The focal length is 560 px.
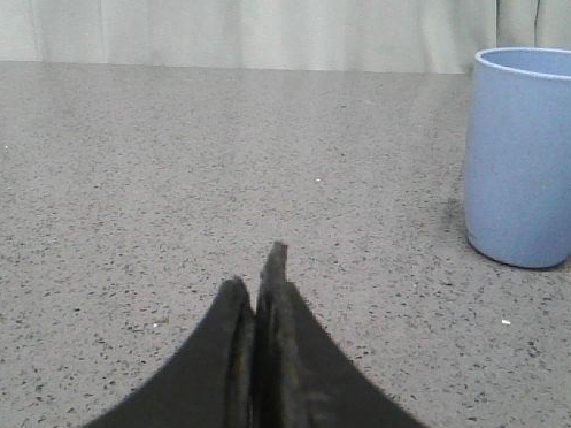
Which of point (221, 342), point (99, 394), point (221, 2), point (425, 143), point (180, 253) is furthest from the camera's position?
point (221, 2)

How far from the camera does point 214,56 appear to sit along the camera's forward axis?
0.76 meters

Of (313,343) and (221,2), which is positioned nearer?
(313,343)

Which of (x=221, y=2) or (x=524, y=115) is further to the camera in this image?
(x=221, y=2)

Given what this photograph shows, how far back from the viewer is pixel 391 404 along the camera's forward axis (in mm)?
77

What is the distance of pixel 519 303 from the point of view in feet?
0.93

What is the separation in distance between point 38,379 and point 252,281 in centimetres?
10.9

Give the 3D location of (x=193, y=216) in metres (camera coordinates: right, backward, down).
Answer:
(-0.058, -0.352, 0.002)

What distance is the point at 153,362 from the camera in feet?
0.76

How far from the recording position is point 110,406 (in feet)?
0.68

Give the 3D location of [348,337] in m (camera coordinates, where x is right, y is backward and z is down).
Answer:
(0.028, -0.252, 0.054)

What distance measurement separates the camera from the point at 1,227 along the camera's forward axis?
0.33 meters

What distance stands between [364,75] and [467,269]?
0.50 metres

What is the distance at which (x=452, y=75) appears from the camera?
0.77 metres

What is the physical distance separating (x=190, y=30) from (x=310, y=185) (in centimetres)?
42.7

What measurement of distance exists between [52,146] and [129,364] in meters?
0.29

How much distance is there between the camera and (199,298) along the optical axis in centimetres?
27.3

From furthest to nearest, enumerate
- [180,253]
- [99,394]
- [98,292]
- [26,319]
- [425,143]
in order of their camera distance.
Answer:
[425,143]
[180,253]
[98,292]
[26,319]
[99,394]

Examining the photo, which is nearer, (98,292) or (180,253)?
(98,292)

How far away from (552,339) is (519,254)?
62 mm

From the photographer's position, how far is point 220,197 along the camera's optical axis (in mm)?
380

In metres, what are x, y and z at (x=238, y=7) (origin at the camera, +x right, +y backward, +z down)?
(-0.062, -0.735, -0.272)

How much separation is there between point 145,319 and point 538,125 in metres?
0.20
